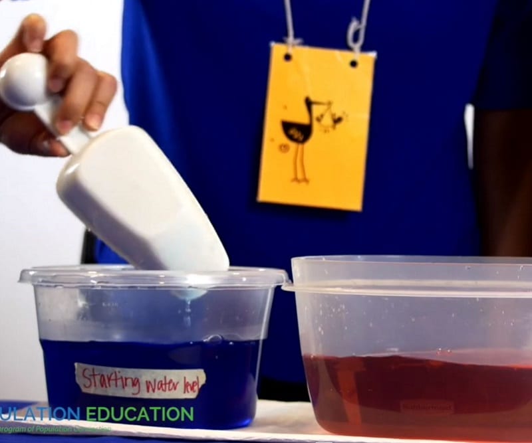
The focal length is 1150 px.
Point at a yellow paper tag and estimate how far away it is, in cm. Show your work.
Location: (316, 129)
Edge pixels: (310, 206), (322, 49)
Apparent size = √((322 - 310)² + (206 - 49)²) = 157 px
Physical size ≈ 15.4 cm
Distance = focal length × physical size / apparent size = 1150 × 15.4 / 157 = 112.8 cm
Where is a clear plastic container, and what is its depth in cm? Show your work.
Location: (153, 343)
Edge pixels: (40, 335), (259, 349)
Apparent size = √((259 - 40)² + (349 - 335)²) = 219 px
Physical size ≈ 15.2 cm
Distance = focal length × physical size / apparent size = 1150 × 15.2 / 219 = 79.8 cm
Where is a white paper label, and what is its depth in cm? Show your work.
Location: (139, 381)
Edge pixels: (76, 378), (203, 384)
Apparent size = √((203 - 76)² + (384 - 378)²) = 127 px
Physical size ≈ 8.6 cm
Distance = focal length × physical size / apparent size = 1150 × 8.6 / 127 = 77.9 cm
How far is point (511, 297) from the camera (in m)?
0.74
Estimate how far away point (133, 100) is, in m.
1.18
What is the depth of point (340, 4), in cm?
114.3
